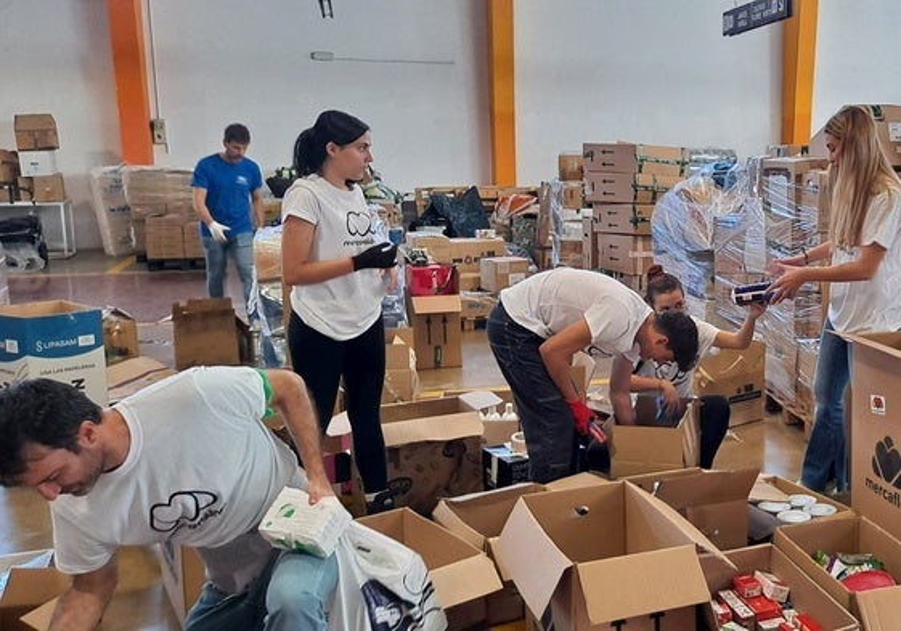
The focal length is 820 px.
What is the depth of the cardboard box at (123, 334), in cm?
461.3
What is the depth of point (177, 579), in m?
2.188
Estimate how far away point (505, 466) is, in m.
2.832
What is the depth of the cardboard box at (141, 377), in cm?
433.6
